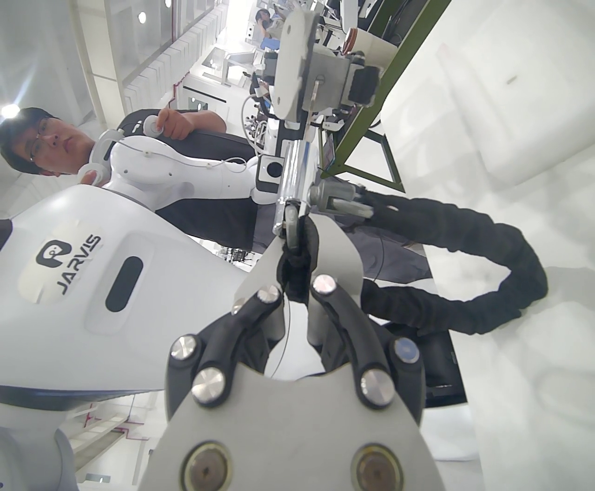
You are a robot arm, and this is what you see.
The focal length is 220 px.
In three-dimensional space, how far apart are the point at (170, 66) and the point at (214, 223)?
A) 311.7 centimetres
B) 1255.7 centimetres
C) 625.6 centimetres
C) 625.6 centimetres

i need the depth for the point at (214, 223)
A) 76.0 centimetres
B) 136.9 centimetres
A) 76.0 centimetres

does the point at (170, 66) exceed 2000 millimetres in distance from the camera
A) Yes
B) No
A) Yes

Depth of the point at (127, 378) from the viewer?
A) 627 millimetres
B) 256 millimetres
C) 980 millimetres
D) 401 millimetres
B) 256 millimetres

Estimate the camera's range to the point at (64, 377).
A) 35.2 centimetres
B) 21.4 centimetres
B) 21.4 centimetres

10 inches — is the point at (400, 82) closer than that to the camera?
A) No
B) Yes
A) No

